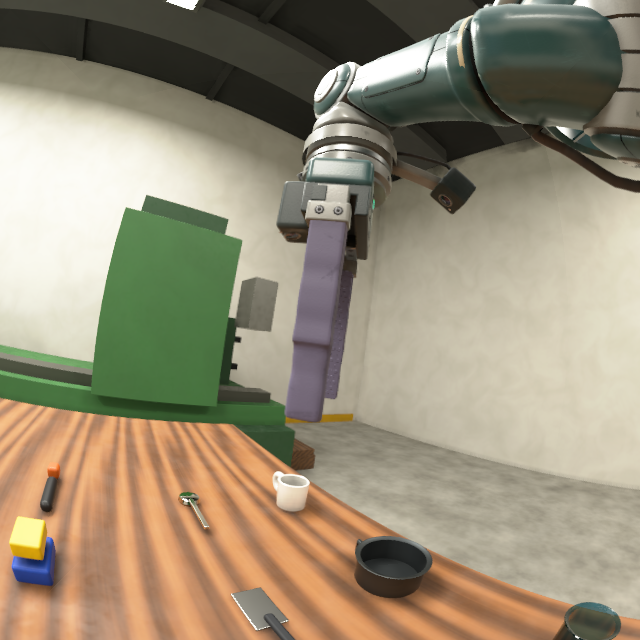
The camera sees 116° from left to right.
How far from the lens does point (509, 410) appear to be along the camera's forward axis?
3.058 m

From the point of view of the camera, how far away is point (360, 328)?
198.90 inches

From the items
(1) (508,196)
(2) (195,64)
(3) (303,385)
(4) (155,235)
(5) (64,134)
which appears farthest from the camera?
(1) (508,196)

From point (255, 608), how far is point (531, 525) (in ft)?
7.541

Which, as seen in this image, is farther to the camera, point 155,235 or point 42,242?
point 42,242

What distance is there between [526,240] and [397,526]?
3.393 metres

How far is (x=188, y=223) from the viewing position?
1.869m

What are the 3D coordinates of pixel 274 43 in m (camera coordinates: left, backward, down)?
(0.457, -2.290, -2.776)

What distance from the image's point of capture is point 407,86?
0.136m

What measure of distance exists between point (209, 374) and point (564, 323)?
3449 mm

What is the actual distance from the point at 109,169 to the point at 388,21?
11.064ft

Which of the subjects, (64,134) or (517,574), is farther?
(64,134)

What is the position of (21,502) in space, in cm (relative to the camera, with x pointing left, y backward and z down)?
(39.3, -22.9, 24.0)

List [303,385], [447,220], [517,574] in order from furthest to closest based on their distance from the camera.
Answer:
[447,220] → [517,574] → [303,385]

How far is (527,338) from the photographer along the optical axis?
304.3 centimetres

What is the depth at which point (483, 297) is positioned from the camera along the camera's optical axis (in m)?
3.590

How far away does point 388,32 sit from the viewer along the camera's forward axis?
7.156 ft

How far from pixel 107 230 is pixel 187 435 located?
10.375 feet

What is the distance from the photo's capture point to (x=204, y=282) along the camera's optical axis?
1.851 m

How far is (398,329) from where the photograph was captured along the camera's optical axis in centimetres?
463.7

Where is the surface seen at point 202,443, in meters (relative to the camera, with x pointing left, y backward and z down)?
(0.287, -0.696, 0.302)

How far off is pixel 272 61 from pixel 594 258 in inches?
159.86

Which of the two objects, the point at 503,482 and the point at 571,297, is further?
the point at 571,297
